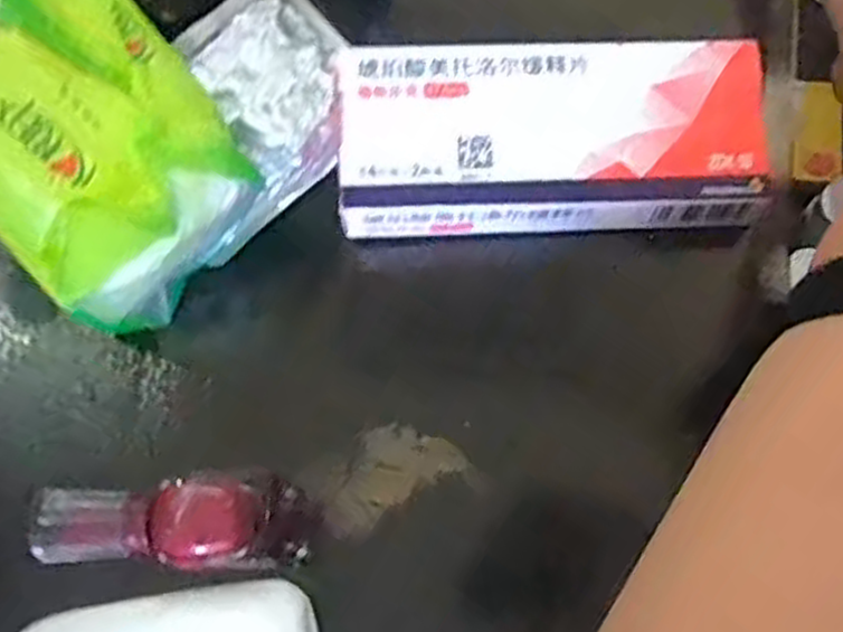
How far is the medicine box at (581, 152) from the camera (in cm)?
27.7
